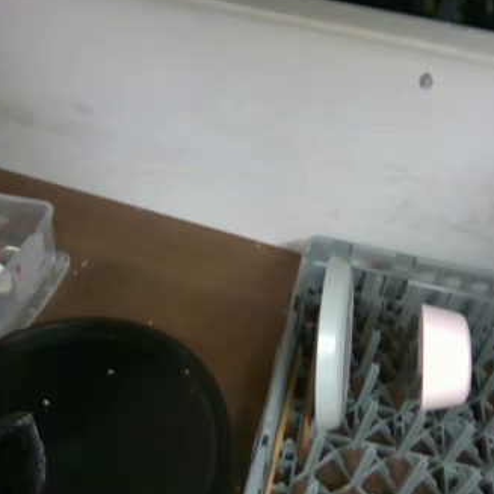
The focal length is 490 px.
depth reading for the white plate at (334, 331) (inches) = 17
